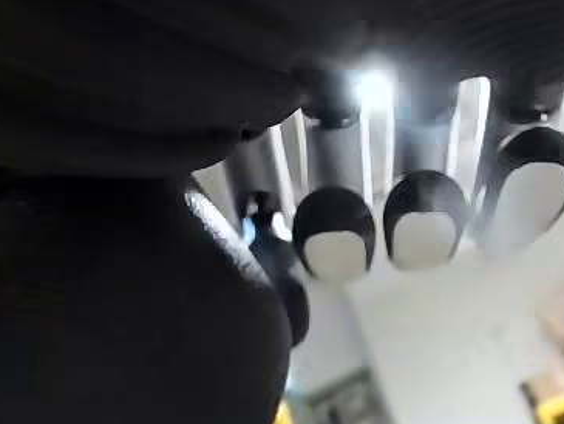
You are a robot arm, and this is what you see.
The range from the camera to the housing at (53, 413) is 7.1 cm.
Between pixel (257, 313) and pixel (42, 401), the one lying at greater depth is pixel (257, 313).
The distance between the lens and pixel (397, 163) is 12.2 cm.
